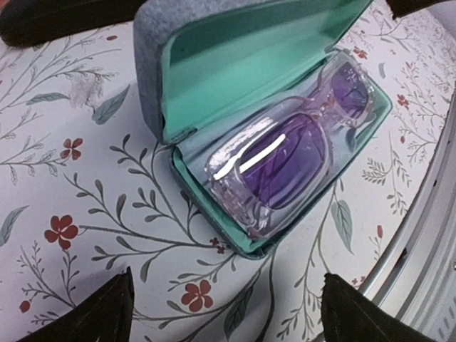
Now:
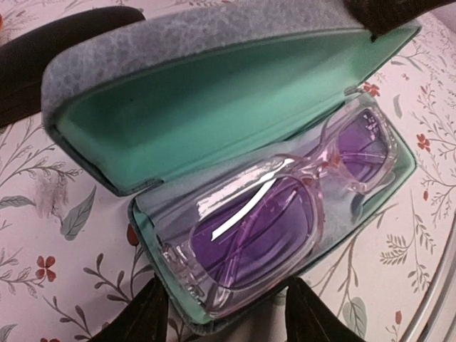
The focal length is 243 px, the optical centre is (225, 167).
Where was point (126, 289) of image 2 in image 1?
[147, 164]
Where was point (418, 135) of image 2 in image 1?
[399, 95]
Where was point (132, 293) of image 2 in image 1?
[152, 167]
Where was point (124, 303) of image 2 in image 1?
[144, 176]
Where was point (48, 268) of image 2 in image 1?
[74, 149]
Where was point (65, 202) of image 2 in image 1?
[99, 96]
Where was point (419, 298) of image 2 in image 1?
[398, 220]
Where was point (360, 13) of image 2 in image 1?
moved
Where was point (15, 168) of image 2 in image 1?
[51, 72]
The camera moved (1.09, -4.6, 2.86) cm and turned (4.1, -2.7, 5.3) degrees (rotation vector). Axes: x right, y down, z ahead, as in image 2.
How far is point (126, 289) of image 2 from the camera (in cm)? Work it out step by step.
Same point in image 1: (147, 164)
Lens distortion: too large to triangulate
Depth ≈ 9.7 cm
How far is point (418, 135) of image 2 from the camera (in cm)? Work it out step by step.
Same point in image 1: (399, 95)
Lens distortion: too large to triangulate
Depth ≈ 15.6 cm
